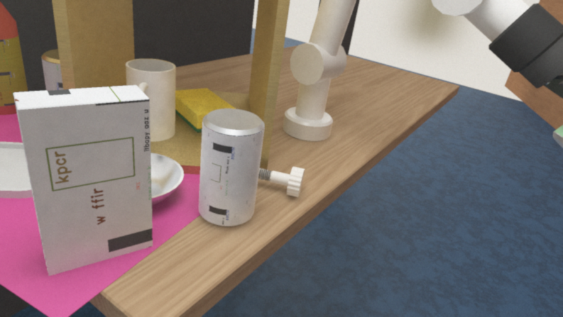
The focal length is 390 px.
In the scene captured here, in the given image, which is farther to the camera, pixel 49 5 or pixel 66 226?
pixel 49 5

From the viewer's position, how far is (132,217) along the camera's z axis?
14.77 inches

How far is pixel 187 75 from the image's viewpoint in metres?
0.927

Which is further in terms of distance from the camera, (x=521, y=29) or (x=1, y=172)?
(x=1, y=172)

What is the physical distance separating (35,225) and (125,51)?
1.255 ft

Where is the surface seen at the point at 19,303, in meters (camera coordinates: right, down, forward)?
(-0.773, 0.428, 1.157)

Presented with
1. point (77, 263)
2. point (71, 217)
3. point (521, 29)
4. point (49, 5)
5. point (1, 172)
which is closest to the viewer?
point (71, 217)

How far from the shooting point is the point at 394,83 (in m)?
1.114

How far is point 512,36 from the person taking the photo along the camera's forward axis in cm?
44.1

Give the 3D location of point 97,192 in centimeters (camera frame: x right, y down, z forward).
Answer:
(-16.1, 3.0, 34.2)

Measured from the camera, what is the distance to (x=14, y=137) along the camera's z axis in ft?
1.843

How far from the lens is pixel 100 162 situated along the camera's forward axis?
33.2cm

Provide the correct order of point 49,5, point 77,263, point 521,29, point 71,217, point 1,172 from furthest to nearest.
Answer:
1. point 49,5
2. point 1,172
3. point 521,29
4. point 77,263
5. point 71,217

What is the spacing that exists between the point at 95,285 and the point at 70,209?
74 millimetres

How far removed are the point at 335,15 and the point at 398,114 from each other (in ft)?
1.182

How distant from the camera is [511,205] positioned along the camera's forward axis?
7.014 ft

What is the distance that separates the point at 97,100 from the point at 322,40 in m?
0.399

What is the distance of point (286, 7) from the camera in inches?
17.68

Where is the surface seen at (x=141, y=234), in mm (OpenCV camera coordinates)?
(-140, 76, 390)

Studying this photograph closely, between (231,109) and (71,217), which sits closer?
(71,217)

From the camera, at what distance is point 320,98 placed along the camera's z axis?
2.193 ft

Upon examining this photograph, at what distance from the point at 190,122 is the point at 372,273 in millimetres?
1126

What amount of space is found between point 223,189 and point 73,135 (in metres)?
0.159
